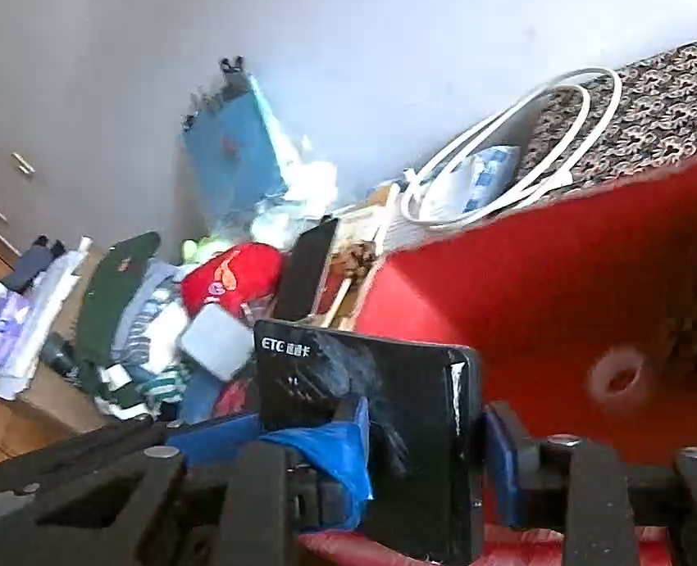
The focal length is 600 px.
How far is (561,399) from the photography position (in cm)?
38.0

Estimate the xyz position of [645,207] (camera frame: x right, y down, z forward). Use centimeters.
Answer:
(14.9, -3.8, 28.1)

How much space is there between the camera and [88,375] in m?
0.870

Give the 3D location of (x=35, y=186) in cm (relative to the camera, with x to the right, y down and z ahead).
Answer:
(-96.4, -28.2, 167.5)

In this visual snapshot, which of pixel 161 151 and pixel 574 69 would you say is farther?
pixel 161 151

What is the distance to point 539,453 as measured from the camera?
94mm

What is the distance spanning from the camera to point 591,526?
0.213 ft

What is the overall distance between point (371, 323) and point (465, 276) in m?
0.068

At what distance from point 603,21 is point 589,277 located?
0.404m

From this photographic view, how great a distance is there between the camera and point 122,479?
83mm

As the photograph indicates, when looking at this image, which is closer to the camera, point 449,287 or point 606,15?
point 449,287

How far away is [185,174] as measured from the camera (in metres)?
1.212

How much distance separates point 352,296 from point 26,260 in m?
0.955

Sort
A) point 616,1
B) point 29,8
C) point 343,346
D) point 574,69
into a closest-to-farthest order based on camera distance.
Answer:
point 343,346, point 616,1, point 574,69, point 29,8

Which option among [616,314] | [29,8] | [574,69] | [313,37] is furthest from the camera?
[29,8]

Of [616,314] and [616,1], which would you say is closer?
[616,314]

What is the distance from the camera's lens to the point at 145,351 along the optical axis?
31.67 inches

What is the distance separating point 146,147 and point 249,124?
417 mm

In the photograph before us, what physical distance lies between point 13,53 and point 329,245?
39.36 inches

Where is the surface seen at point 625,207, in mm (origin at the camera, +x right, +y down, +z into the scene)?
(140, -38, 287)

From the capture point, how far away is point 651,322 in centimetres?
34.1

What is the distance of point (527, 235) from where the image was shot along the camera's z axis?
33.5cm

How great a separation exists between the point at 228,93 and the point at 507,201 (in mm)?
543
